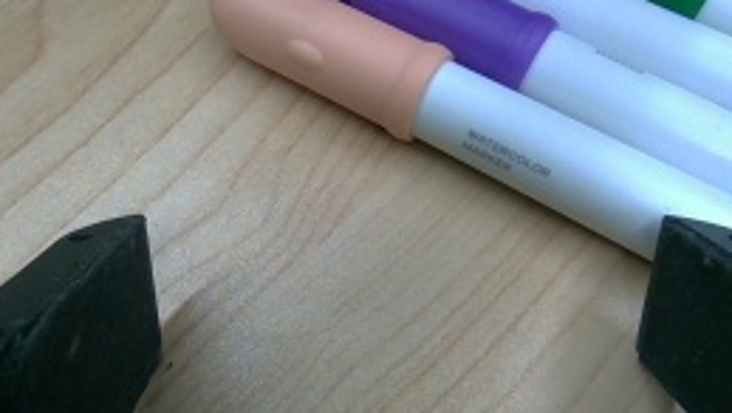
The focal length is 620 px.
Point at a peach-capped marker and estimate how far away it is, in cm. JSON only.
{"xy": [323, 49], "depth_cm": 10.9}
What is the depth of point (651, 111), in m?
0.102
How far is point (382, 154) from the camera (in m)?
0.116
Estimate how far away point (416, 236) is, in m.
0.109
